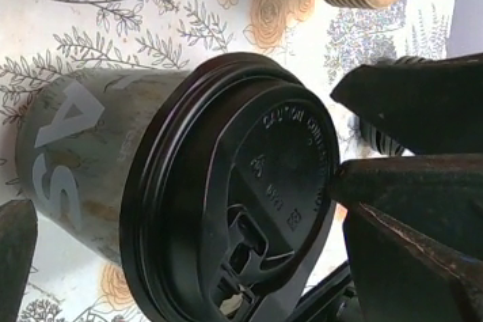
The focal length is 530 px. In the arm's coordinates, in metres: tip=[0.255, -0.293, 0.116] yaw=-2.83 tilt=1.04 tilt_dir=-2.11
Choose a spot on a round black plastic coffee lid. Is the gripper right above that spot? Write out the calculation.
Round black plastic coffee lid: pixel (228, 207)
Spot straight below the gripper: (100, 186)
Gap right in the picture ~ 0.009 m
Gap up in the picture ~ 0.000 m
Picture right, in the arm's axes = (cos(yaw), sin(yaw)) = (cos(-2.83), sin(-2.83)) = (-0.952, -0.307)
Picture up, in the arm's axes = (-sin(yaw), cos(yaw)) = (0.307, -0.952)
Move = gap right * picture right + gap up * picture up = 0.009 * (-0.952, -0.307) + 0.000 * (0.307, -0.952) = (-0.009, -0.003) m
Goal = tip + move = (0.255, -0.293) + (-0.009, -0.003) = (0.246, -0.296) m
Length of the move = sqrt((-0.009)**2 + (-0.003)**2) = 0.009 m
Lined up (within 0.02 m)? 0.009 < 0.02, so yes
